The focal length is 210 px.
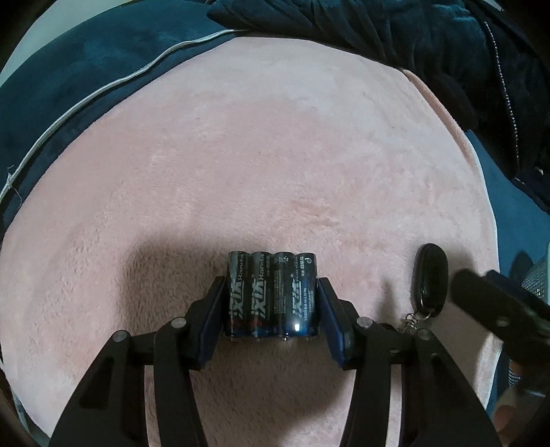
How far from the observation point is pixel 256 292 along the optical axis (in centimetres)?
10.3

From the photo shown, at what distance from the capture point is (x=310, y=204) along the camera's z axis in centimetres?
13.8

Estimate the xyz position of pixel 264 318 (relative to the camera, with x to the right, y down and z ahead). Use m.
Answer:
(-0.005, 0.043, 0.097)

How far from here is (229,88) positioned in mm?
189

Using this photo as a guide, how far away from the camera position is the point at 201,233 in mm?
120

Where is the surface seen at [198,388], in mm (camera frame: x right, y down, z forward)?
(-40, 84, 85)

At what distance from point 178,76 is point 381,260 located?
0.30 meters

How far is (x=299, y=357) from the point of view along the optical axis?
99mm

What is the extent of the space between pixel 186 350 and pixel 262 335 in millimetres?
40

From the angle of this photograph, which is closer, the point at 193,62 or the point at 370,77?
the point at 193,62

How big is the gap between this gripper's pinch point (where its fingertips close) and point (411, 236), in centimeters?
11.0

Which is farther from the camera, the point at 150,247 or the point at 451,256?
the point at 451,256

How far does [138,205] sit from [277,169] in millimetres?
101

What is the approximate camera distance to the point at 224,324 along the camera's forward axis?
0.10m

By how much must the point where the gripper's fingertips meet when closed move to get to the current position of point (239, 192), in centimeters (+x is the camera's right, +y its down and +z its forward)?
(-2.3, -6.0, 0.4)

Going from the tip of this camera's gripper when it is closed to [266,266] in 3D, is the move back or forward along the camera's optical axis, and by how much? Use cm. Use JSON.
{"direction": "back", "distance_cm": 2.2}

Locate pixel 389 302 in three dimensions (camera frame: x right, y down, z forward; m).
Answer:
(0.075, 0.047, 0.117)

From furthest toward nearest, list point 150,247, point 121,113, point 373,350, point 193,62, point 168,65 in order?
point 193,62 → point 168,65 → point 121,113 → point 150,247 → point 373,350

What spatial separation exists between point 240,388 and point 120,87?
31.0 centimetres

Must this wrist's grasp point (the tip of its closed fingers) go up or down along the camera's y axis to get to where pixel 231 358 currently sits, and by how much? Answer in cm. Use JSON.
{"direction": "down", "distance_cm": 3.2}

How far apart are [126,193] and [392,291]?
19.5 cm

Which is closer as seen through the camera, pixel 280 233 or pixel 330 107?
pixel 280 233

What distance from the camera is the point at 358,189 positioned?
0.15 m

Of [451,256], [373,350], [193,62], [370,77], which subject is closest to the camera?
[373,350]

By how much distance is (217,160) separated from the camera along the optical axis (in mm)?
144

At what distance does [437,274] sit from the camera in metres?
0.12

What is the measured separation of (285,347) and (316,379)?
0.03m
